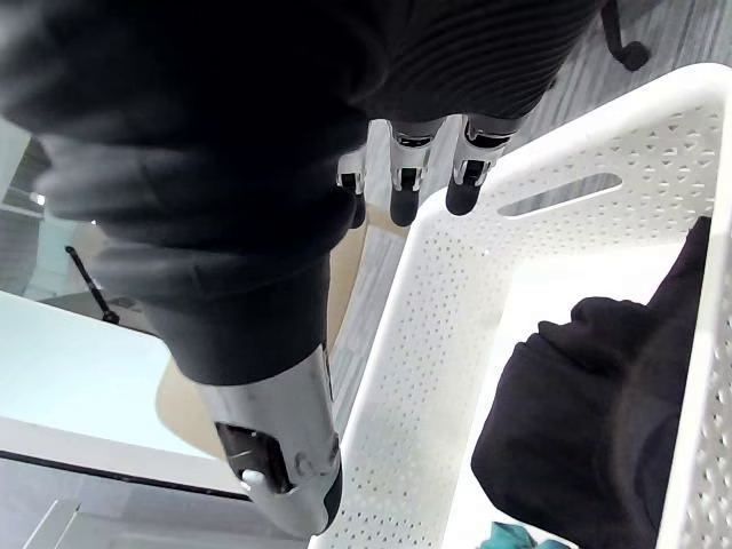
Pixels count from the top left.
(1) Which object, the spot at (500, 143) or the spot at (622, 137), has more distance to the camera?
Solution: the spot at (622, 137)
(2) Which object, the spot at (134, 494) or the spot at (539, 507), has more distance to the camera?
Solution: the spot at (134, 494)
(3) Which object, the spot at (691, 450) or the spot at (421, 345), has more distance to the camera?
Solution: the spot at (421, 345)
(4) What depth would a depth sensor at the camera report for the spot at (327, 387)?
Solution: roughly 3.3 inches
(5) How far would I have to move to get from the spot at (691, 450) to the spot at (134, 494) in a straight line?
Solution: roughly 26.3 inches
